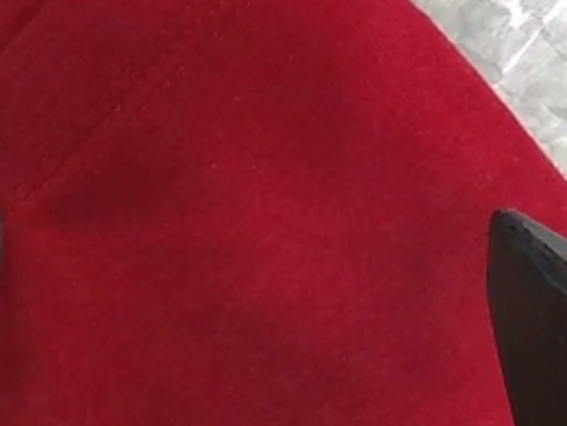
**Who's farther from the camera here, pixel <244, 351> or pixel <198, 98>?**
Pixel <244, 351>.

**the depth at pixel <116, 164>?**
6.1in.

**From the camera's point of view, how much farther is pixel <459, 351> than pixel <207, 198>?**
1.3in.

**Depth of pixel <559, 168> from the viewer?**
7.4in.

**What depth would a depth sensor at the camera report for pixel <203, 279>?**
6.8in.

